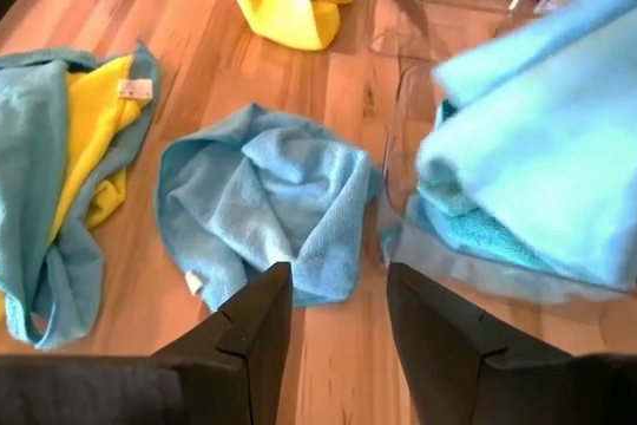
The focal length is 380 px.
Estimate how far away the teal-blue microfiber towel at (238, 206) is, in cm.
34.4
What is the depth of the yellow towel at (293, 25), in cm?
46.9
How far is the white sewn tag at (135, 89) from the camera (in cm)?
36.8
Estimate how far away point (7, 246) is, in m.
0.262
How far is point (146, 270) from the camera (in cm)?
33.0
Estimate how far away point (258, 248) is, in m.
0.313
